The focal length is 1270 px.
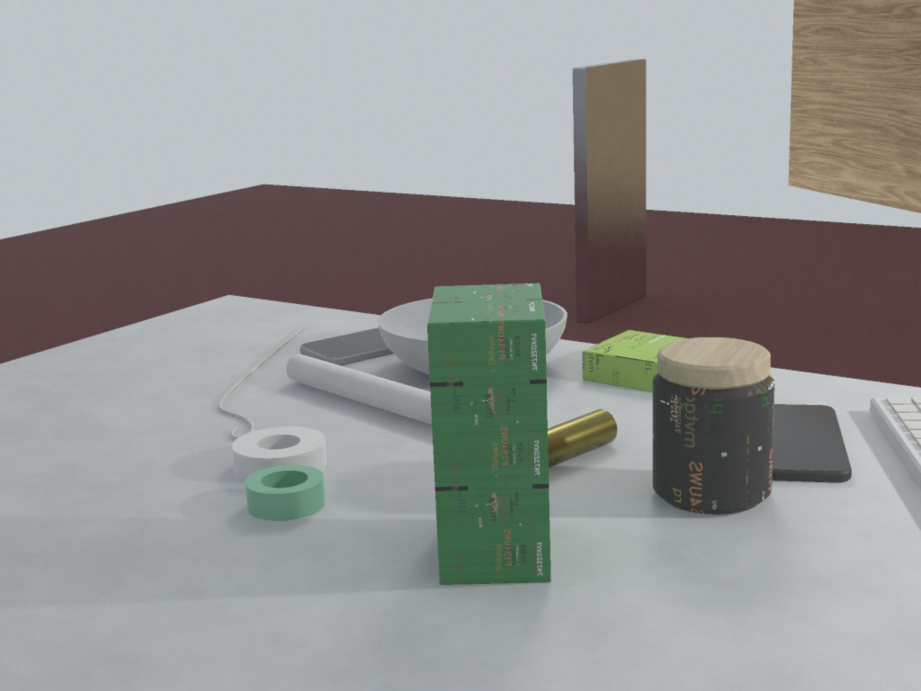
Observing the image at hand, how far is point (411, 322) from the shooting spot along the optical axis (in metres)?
1.193

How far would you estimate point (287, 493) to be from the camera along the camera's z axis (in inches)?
32.68

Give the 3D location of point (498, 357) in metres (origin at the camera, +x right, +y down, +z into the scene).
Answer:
(0.021, 0.007, 0.696)

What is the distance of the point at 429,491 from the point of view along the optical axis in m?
0.873

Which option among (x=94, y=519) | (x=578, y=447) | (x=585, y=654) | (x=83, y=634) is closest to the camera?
(x=585, y=654)

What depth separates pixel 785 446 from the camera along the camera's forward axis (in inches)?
35.70

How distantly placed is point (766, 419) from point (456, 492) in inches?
8.63

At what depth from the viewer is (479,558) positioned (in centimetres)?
72.9

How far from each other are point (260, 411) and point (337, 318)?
31.2 centimetres

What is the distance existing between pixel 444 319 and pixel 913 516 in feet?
1.101

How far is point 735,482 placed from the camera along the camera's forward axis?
0.805 meters

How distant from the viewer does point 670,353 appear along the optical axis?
821mm

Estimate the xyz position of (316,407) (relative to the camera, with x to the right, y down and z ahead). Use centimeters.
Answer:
(-12.1, 5.2, 106.4)

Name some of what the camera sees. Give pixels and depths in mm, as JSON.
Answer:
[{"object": "box", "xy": [490, 433], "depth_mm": 708}]

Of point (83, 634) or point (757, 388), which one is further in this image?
point (757, 388)

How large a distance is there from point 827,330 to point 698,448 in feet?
10.261

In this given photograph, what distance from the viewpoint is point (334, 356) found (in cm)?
118.0

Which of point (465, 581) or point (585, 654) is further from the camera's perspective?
point (465, 581)
